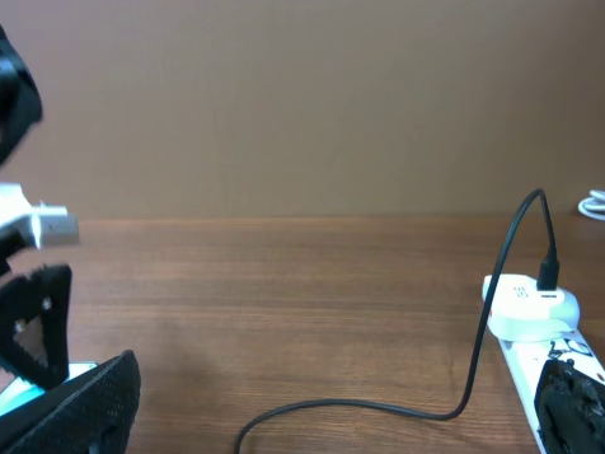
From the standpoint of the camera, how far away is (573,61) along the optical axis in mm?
506

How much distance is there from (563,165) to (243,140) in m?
0.470

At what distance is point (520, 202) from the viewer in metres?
0.600

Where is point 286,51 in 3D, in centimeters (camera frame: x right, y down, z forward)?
(-2.0, -23.4, 55.2)

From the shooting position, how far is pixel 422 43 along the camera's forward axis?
52.3 cm

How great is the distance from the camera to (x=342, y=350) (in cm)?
37.0

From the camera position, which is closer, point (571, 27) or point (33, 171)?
point (571, 27)

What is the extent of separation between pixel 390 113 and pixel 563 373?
52.8cm

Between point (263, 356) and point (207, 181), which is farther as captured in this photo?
point (207, 181)

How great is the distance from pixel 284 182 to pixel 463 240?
0.277 meters

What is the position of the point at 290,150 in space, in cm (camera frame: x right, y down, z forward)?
(-1.6, -11.2, 61.3)

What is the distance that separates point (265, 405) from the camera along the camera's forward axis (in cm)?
32.3

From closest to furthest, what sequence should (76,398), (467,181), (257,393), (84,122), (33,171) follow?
(76,398) < (257,393) < (467,181) < (84,122) < (33,171)

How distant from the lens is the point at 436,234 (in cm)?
55.9

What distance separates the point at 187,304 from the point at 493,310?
12.28 inches

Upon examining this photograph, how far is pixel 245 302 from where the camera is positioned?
454mm

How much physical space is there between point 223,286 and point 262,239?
12.1cm

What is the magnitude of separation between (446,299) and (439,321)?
0.123ft

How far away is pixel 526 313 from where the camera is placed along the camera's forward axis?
0.311 metres

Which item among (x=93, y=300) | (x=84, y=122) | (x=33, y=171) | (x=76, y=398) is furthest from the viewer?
(x=33, y=171)

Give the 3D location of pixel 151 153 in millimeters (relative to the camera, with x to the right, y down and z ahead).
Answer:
(-226, -112, 645)

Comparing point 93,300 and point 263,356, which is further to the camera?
point 93,300

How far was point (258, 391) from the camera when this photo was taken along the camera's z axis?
337mm
